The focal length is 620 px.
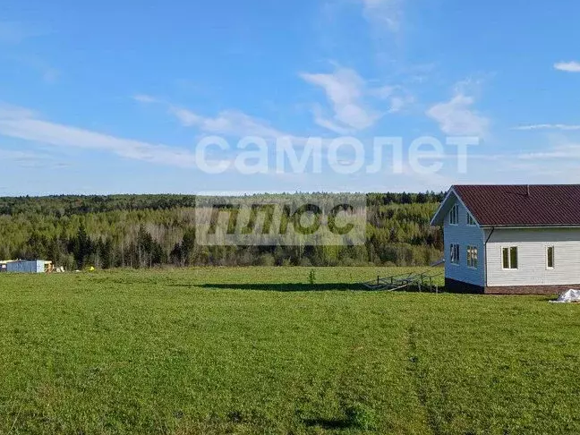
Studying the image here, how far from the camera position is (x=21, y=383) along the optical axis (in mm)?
10336

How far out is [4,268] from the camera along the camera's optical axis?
64678 millimetres

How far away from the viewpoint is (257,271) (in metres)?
47.1

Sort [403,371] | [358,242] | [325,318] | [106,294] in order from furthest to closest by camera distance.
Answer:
[358,242] > [106,294] > [325,318] > [403,371]

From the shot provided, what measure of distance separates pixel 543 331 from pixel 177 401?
9.65 m

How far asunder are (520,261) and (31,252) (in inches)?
2667

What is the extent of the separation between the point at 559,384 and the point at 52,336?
11.2 meters

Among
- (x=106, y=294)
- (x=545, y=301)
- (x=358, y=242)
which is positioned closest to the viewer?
(x=545, y=301)

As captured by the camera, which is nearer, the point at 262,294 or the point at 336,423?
the point at 336,423

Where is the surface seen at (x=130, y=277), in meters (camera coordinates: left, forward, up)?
(10.06, 40.20, -3.81)

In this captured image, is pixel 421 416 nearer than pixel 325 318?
Yes

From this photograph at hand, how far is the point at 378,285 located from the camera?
29466 millimetres

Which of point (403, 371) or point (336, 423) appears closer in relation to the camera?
point (336, 423)

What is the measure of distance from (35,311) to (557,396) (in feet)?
53.2

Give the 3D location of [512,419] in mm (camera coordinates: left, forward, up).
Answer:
(-2838, 7855, -2574)

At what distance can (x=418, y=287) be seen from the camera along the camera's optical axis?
28.4m

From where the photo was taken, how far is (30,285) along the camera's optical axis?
3355cm

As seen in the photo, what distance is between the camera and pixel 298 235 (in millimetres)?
79005

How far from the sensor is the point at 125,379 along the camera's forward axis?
1046 cm

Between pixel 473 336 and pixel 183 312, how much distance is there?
30.1 feet

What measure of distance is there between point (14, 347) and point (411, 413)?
9.01 meters

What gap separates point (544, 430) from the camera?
7.39 metres

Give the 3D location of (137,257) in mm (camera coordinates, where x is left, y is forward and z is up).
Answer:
(19355, 80812, -5048)
